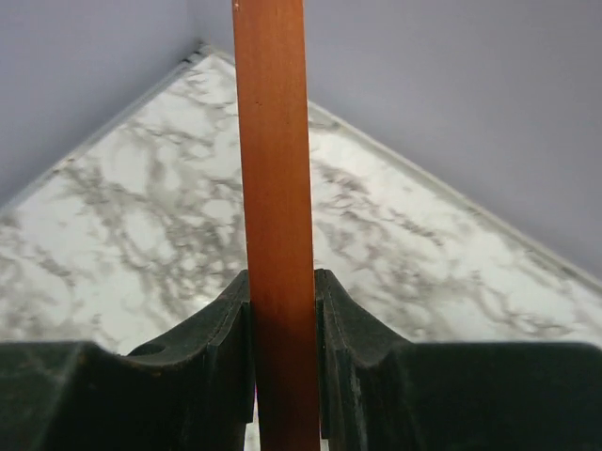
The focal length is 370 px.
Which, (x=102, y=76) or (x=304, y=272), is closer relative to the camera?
(x=304, y=272)

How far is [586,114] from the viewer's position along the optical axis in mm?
395

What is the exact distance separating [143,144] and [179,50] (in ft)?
0.81

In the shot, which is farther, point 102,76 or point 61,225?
point 102,76

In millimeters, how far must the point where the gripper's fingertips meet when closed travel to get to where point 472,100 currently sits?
436

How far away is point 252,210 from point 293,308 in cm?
3.2

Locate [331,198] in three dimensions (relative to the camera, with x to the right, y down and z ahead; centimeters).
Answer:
(4.6, -4.8, 61.1)

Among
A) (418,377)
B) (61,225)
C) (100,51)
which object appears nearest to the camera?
(418,377)

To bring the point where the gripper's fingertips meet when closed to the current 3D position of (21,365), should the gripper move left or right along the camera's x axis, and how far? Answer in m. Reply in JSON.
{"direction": "left", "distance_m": 0.019}

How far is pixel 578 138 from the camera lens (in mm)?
420

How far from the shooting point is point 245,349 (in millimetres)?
102

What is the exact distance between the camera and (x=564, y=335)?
52.2 cm

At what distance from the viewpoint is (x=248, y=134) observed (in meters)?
0.11

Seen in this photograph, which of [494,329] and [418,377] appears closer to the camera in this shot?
[418,377]

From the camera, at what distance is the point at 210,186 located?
24.35 inches

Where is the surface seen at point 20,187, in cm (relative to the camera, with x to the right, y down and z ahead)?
(-49.7, -7.0, 64.0)

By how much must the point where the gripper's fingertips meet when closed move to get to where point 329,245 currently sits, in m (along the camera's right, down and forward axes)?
(0.047, 0.009, 0.428)

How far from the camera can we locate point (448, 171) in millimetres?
606

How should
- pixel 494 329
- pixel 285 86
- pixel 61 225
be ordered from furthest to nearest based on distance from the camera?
pixel 61 225 → pixel 494 329 → pixel 285 86

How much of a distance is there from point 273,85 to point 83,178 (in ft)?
2.08

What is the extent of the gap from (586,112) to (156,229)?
0.59 metres

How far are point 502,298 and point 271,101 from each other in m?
0.55

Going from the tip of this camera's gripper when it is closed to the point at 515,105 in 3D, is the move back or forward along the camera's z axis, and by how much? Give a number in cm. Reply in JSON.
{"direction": "forward", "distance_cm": 29.2}

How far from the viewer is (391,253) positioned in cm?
57.2

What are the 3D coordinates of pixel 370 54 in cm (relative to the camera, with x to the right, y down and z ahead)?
(9.5, -24.9, 52.5)

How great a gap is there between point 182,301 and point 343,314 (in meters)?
0.49

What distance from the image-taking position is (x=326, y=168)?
63.5 cm
